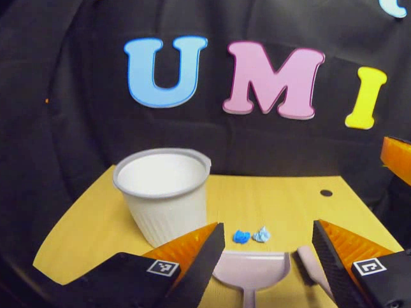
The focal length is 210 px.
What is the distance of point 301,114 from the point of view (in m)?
0.57

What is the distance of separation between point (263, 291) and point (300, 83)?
23.80 inches

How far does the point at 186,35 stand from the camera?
48.7cm

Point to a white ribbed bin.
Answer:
(164, 194)

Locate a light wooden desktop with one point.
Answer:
[279,201]

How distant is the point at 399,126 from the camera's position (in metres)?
0.52

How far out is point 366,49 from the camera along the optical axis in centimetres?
41.4

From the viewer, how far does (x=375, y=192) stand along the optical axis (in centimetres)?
69.2

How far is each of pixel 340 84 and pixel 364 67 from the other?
112 mm

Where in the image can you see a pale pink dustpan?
(248, 274)

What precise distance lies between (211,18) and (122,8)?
0.32 m

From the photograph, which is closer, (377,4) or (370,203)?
(377,4)

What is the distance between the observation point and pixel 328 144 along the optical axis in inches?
23.85

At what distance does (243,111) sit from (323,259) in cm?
54.6

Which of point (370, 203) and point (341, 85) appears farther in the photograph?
point (370, 203)

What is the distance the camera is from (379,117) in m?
0.51

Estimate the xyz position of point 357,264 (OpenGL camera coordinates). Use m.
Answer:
(0.059, -0.058, -0.058)

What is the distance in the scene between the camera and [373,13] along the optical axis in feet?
1.11

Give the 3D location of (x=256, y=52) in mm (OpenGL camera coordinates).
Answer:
(125, 319, -485)
